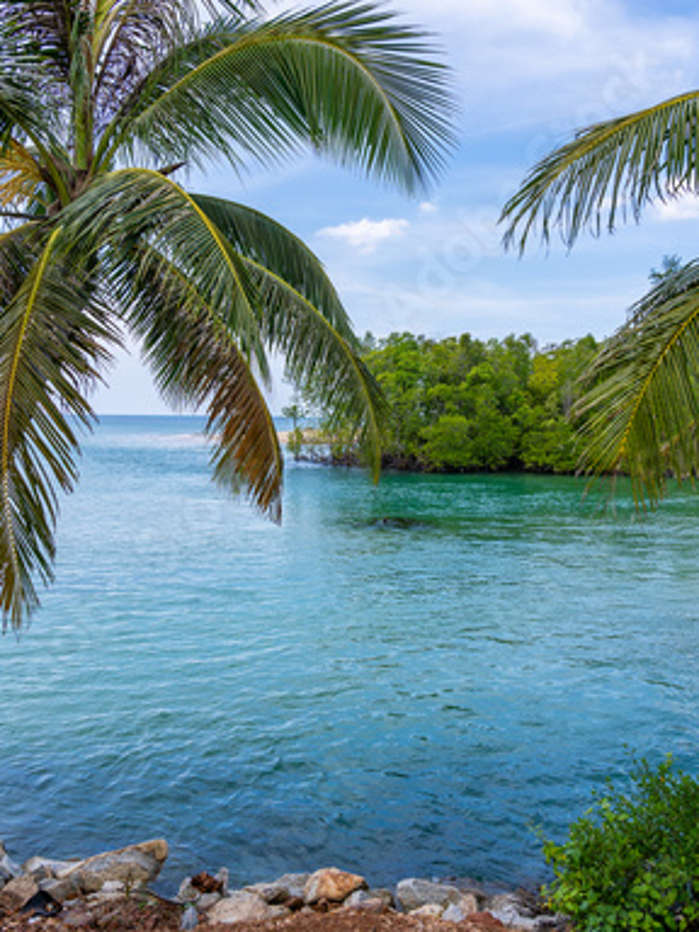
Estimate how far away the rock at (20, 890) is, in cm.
504.3
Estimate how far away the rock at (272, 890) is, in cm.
528.5
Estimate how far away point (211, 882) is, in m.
5.441
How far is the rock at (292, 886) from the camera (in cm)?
544.1
